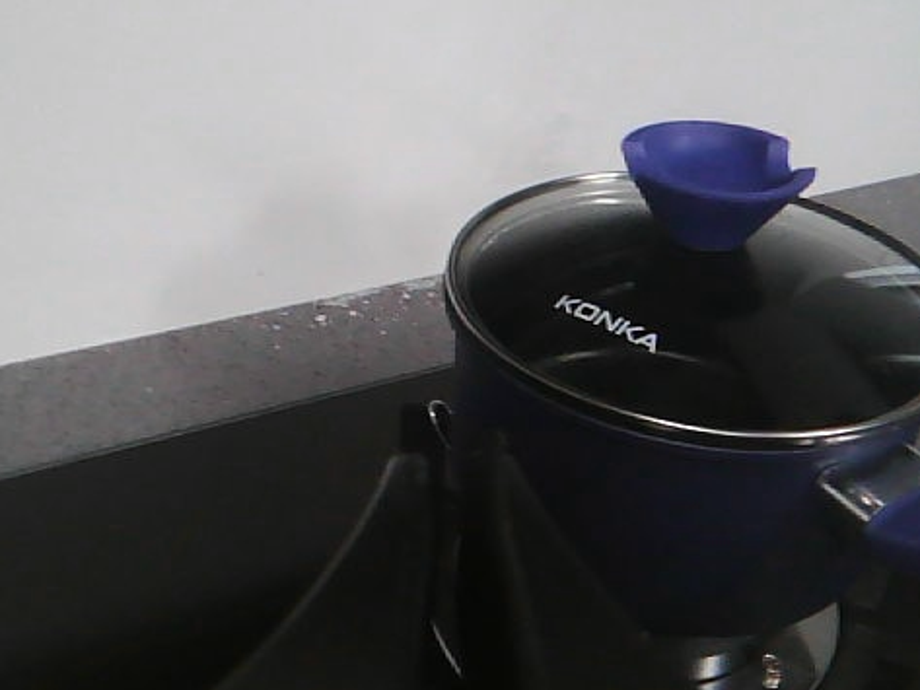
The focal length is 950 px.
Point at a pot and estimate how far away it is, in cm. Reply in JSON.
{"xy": [708, 360], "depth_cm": 27.6}
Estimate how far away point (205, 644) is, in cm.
36.8
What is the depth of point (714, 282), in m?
0.302
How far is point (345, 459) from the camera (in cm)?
46.0
